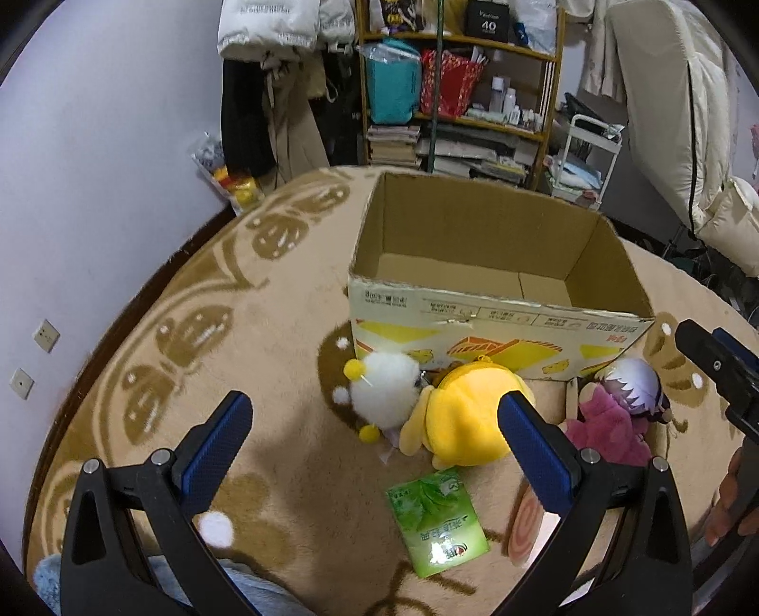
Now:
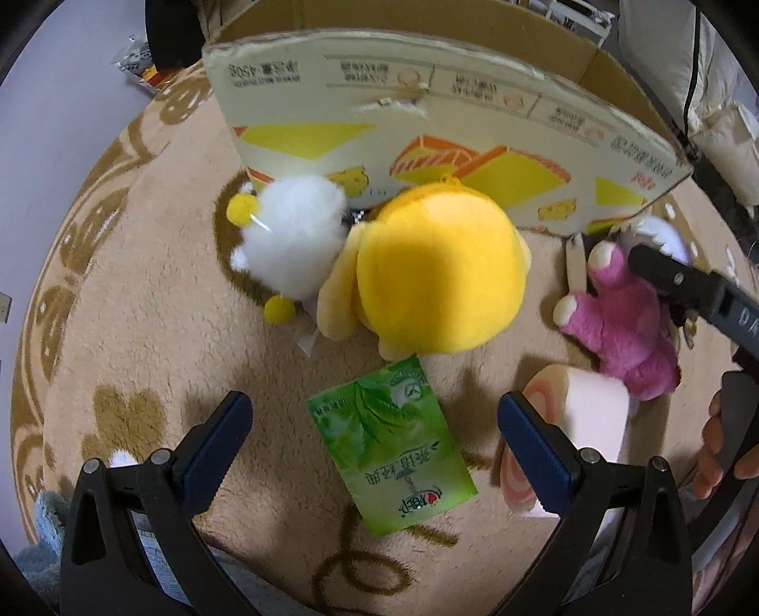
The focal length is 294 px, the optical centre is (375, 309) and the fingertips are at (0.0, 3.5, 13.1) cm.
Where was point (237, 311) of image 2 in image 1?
[336, 430]
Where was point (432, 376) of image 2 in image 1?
[465, 478]
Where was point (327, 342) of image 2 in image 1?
[399, 456]
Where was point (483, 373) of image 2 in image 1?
[499, 477]
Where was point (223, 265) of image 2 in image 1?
[326, 397]
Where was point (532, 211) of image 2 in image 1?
[538, 369]
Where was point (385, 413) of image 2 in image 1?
[436, 498]
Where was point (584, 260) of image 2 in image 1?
[577, 396]
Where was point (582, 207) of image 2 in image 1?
[573, 362]
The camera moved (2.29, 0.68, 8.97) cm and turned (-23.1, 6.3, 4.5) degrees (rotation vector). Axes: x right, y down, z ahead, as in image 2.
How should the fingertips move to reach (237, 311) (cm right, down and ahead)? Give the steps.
In image 1: (336, 430)
Lens distortion: too large to triangulate
Depth ≈ 15.0 cm
Right of the camera ≈ -7.6 cm
Down from the camera ≈ 0.1 cm
Offset = (right, down, depth) − fingertips = (-7.6, 0.1, 15.0) − (0.0, 3.5, 13.1) = (-7.6, -3.4, 1.9) cm
Is that point where the fingertips would close? no
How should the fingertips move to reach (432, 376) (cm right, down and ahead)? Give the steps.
In image 1: (465, 478)
Lens distortion: too large to triangulate
Depth ≈ 14.9 cm
Right of the camera ≈ 3.0 cm
Down from the camera ≈ 3.6 cm
Offset = (right, down, depth) − fingertips = (3.0, 3.6, 14.9) − (0.0, 3.5, 13.1) = (3.0, 0.1, 1.8) cm
Is that point where the fingertips would close? no
